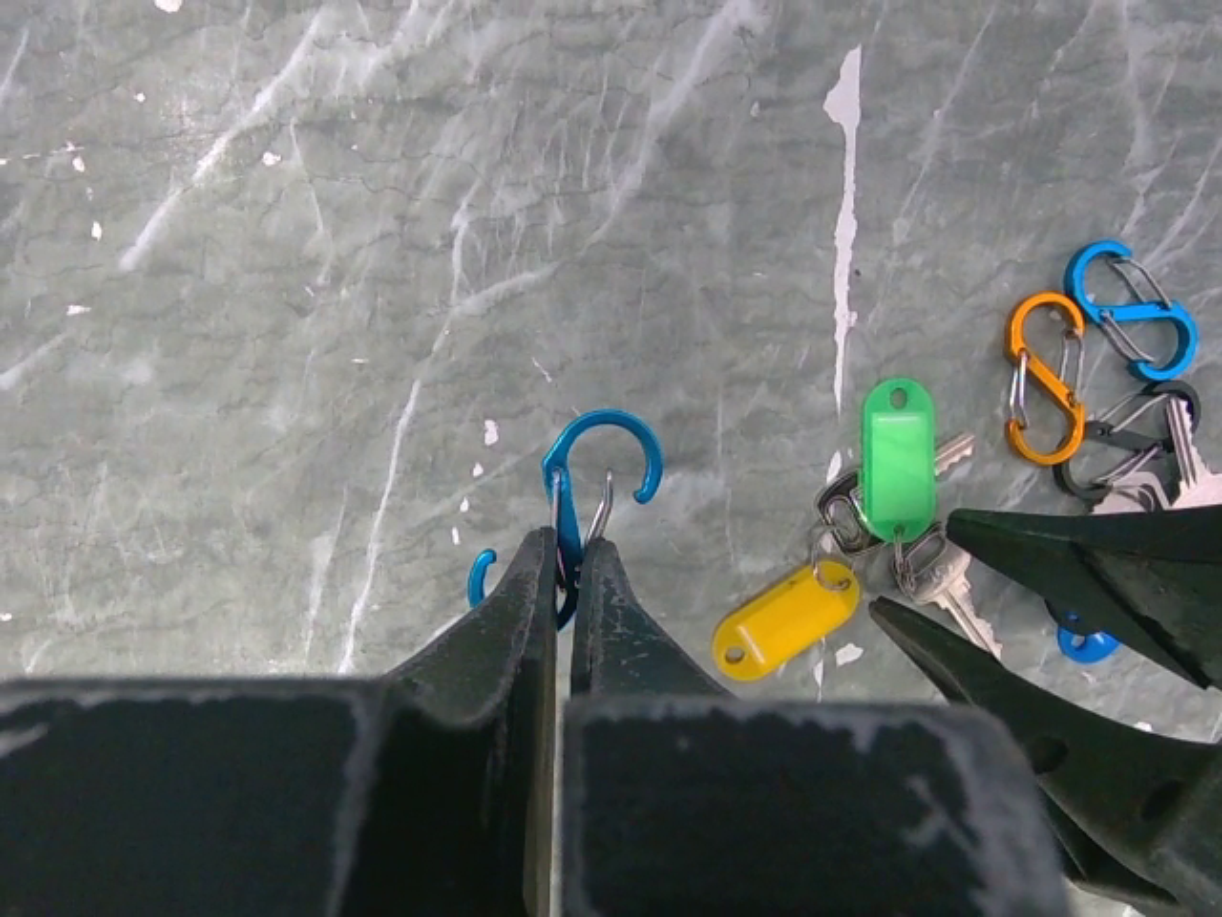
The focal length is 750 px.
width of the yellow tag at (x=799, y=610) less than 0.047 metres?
yes
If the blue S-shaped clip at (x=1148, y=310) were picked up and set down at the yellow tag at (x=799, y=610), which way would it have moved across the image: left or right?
left
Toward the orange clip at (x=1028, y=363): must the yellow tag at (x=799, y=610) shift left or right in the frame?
right
